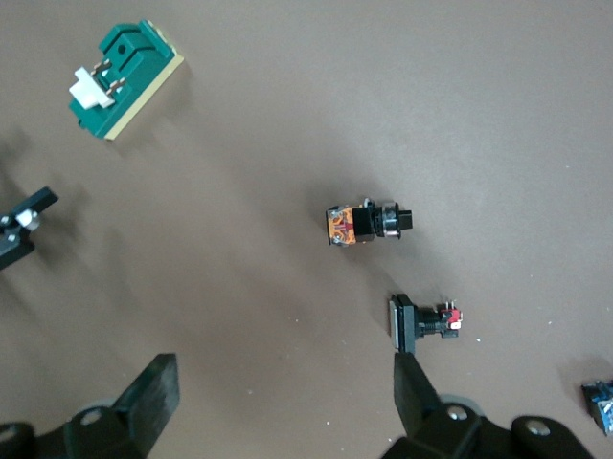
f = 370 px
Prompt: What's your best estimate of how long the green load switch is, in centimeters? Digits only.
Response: 12.4

